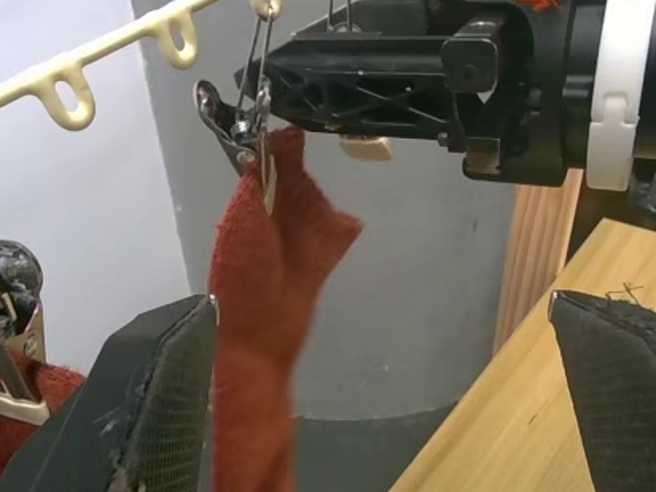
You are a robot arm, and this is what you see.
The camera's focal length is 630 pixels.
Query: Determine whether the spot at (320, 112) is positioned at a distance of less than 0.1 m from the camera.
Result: no
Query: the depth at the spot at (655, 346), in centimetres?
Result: 7.4 cm
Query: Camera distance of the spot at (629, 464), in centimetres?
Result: 7.6 cm
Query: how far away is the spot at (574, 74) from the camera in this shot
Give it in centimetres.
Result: 14.7 cm
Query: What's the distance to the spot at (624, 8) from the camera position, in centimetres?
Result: 13.8 cm
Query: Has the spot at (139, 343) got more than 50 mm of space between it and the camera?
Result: yes
